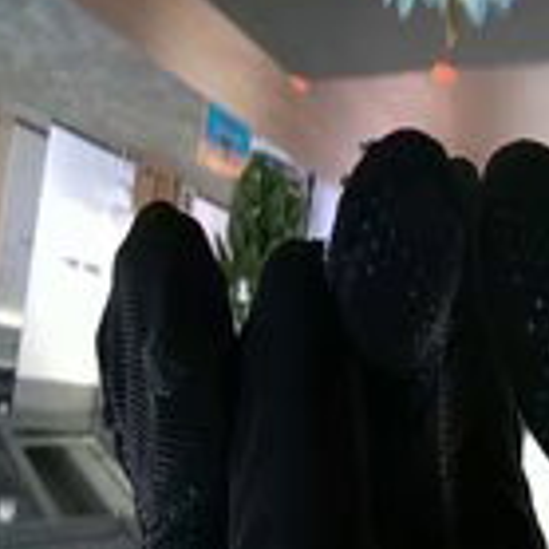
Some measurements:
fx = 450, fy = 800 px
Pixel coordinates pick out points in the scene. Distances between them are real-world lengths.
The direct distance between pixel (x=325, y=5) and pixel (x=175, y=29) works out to 13.3 centimetres.
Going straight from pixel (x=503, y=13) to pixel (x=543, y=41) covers 2.6 centimetres.
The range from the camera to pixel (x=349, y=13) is 24.8 centimetres.
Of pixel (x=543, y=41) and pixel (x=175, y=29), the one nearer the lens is pixel (x=543, y=41).
